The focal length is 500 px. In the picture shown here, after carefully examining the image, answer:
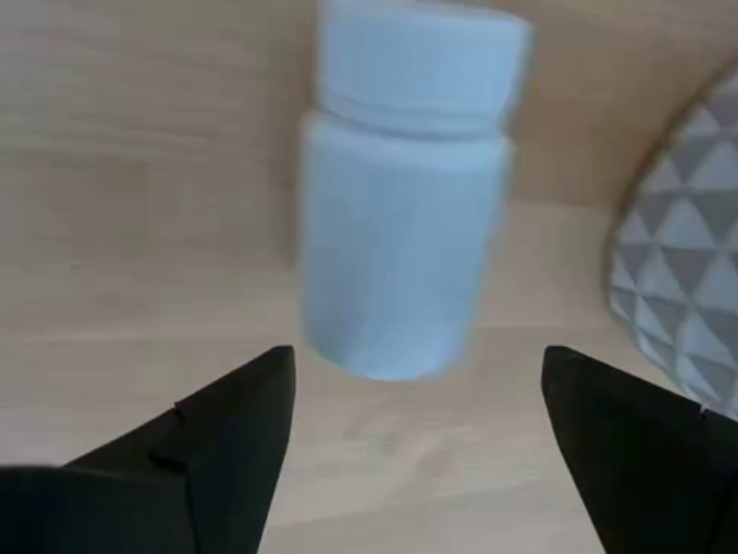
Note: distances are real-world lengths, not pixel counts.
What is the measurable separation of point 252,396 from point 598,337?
0.159 meters

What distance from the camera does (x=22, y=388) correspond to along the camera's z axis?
0.398 ft

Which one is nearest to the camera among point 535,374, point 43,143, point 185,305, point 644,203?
point 43,143

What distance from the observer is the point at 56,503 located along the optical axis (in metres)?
0.038

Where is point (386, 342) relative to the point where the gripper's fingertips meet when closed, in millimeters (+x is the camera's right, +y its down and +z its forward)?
(-7, -6, -10)

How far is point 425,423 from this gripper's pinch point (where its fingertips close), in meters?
0.090

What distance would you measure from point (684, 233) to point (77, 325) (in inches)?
6.18

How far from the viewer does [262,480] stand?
0.084 meters

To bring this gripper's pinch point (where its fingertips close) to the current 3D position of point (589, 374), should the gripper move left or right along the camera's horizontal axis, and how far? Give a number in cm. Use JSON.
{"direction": "right", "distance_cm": 2.8}

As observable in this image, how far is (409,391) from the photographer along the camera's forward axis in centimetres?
17.4

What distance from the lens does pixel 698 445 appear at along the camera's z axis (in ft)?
0.204

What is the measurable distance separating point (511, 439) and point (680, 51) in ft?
0.519

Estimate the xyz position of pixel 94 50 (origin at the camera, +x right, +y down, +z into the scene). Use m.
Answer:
(-0.050, -0.041, 0.090)

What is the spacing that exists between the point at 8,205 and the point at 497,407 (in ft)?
0.568

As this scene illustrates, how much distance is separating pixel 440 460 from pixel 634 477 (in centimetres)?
14.4

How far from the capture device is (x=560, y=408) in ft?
0.316

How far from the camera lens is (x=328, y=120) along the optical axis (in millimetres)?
86

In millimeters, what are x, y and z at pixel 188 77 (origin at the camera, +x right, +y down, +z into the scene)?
(-35, -39, 97)

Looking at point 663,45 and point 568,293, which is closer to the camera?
point 663,45

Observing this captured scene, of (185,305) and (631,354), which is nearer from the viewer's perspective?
(185,305)

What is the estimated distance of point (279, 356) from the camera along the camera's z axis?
0.098 meters

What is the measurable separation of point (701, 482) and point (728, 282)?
0.083 metres

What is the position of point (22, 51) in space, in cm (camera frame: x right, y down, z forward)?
(-6.0, -3.9, 8.6)

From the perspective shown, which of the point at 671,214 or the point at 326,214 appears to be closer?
the point at 326,214

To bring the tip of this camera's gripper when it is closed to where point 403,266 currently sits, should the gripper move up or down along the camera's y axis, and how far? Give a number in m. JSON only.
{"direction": "up", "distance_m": 0.021}

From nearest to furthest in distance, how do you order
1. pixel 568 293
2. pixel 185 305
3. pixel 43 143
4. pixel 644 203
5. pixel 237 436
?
pixel 237 436 < pixel 43 143 < pixel 185 305 < pixel 644 203 < pixel 568 293

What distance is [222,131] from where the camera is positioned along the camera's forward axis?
0.344 feet
